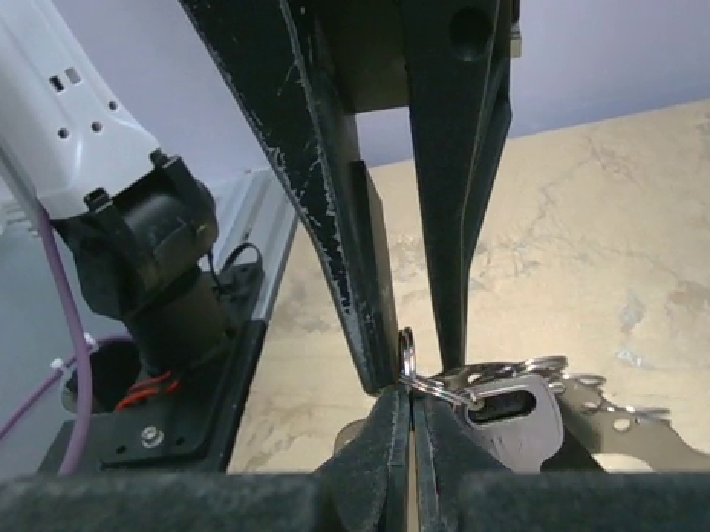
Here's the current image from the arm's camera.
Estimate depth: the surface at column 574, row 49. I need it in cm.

62.2 centimetres

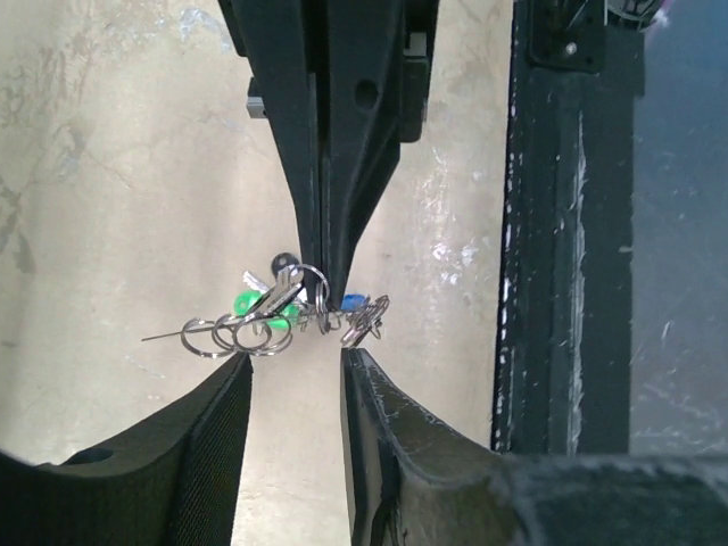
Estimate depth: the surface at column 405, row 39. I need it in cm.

17.5 centimetres

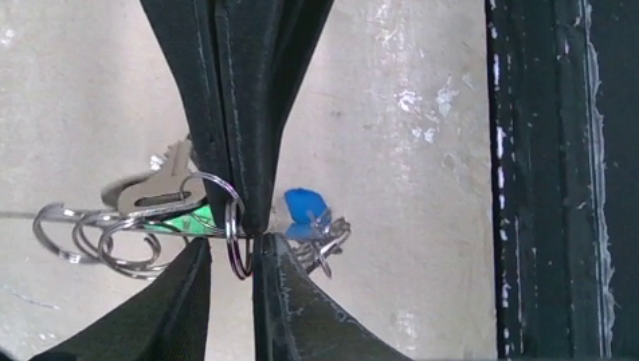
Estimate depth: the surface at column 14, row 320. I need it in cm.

30.9 centimetres

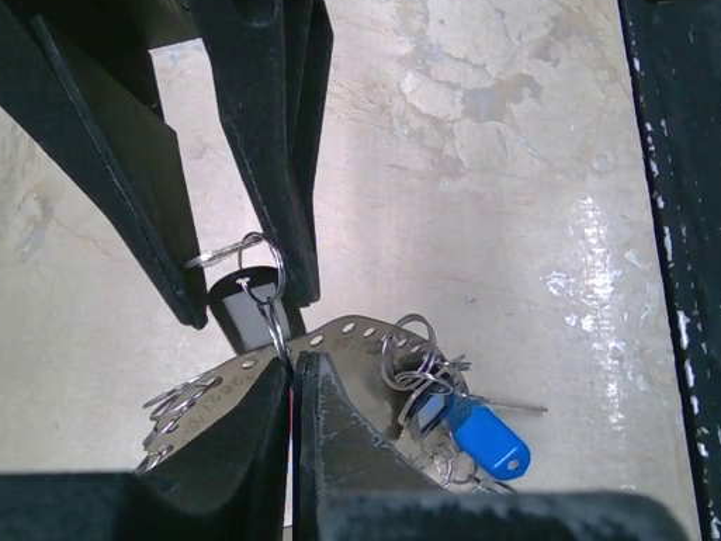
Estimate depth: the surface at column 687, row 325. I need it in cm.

30.2 centimetres

